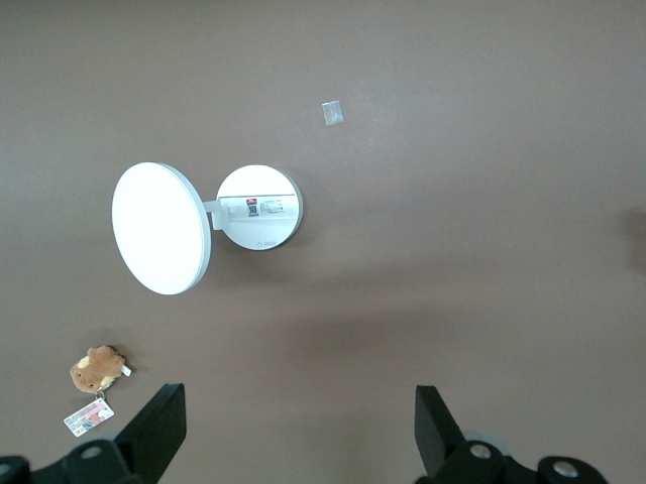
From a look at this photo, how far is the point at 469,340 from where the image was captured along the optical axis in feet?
1.869

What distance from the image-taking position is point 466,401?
0.585 m

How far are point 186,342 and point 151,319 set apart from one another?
6.5 cm

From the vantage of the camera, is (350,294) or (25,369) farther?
(25,369)

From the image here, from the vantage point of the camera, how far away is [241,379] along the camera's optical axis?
61.6cm

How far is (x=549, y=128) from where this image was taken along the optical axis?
0.513m

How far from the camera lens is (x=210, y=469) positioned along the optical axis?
64.9 centimetres

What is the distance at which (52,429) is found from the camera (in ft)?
2.185

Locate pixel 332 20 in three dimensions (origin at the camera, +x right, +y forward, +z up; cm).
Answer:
(0.9, 51.8, 30.1)

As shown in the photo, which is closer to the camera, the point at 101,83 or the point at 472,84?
the point at 472,84

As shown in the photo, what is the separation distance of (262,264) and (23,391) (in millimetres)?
481

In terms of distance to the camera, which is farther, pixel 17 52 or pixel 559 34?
pixel 17 52

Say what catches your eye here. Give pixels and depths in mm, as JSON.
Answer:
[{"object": "brown plush", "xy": [98, 368], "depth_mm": 604}, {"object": "round disc", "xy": [160, 227], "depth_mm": 337}]

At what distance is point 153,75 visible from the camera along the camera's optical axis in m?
0.553

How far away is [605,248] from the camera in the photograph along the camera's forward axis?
53.1 centimetres

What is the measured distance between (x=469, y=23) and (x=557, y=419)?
0.574m

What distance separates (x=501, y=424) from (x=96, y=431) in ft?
2.165

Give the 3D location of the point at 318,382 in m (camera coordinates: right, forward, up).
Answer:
(-0.012, 0.604, -0.211)
